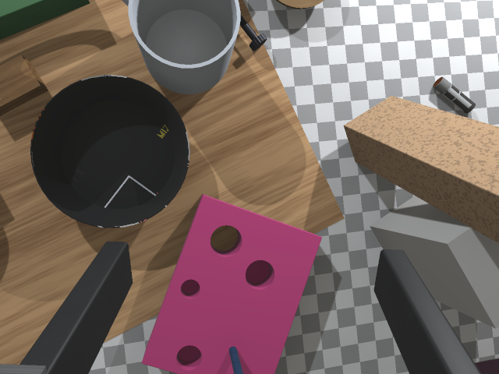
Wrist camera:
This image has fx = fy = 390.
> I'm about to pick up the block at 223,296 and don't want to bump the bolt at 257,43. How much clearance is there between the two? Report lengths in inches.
6.3
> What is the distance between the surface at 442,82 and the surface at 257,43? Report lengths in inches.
8.3
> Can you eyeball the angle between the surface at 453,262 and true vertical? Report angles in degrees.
1
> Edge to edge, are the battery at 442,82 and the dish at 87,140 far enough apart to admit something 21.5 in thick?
No.
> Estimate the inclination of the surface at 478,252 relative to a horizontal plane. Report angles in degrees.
0
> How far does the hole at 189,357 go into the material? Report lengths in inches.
0.8
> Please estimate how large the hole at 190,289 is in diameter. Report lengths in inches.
0.7
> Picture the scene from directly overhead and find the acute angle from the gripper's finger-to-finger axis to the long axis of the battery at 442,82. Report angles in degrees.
34
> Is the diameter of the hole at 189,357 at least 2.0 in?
No.
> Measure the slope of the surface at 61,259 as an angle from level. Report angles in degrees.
0
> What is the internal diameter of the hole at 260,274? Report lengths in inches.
1.1
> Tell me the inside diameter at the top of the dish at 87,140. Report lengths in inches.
5.5
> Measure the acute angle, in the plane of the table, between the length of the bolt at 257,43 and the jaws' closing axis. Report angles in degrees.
48
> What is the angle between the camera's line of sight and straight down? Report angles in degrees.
8
